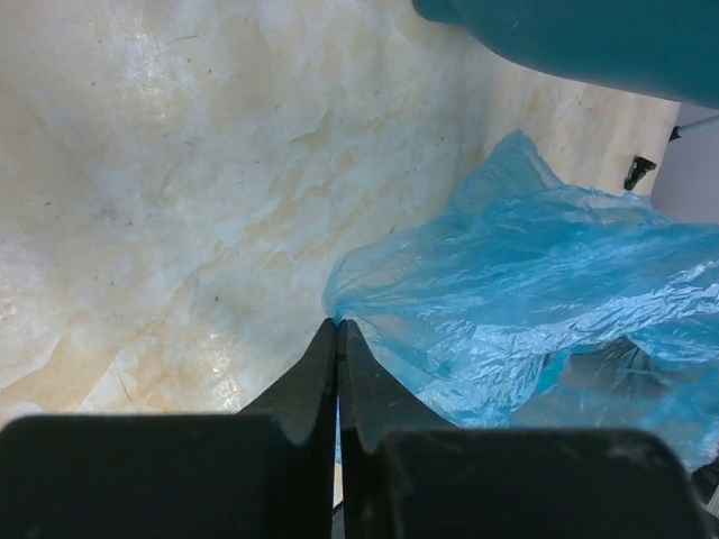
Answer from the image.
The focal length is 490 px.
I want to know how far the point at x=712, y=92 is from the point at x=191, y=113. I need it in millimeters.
197mm

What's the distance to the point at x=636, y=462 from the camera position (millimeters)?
33mm

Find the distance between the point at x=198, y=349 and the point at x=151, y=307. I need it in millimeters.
37mm

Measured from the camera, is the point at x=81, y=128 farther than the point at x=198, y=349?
Nope

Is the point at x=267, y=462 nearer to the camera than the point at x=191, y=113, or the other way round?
The point at x=267, y=462

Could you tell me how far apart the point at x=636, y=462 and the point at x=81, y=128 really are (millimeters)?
173mm

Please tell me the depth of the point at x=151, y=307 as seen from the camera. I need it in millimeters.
198mm

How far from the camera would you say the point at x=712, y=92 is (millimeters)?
187mm

